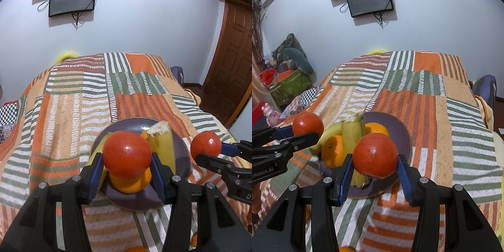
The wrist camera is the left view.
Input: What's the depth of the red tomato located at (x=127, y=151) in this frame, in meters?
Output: roughly 0.097m
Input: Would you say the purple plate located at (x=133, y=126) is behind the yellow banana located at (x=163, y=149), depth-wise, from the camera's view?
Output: yes
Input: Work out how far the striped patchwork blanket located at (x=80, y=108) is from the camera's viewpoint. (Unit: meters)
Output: roughly 0.301m
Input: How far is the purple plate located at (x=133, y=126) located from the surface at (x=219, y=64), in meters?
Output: roughly 2.070m
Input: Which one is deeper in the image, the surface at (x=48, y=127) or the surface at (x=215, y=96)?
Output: the surface at (x=215, y=96)
